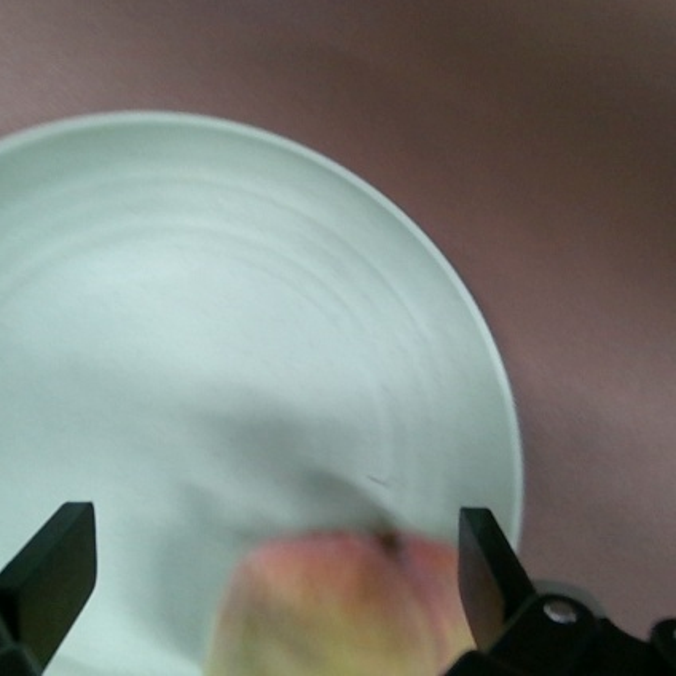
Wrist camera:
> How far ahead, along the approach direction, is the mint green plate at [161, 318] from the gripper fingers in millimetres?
49 millimetres more.
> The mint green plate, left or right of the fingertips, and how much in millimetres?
43 millimetres to the left, roughly.
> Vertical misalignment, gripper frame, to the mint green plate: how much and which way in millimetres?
Moving 47 millimetres up aligns it.
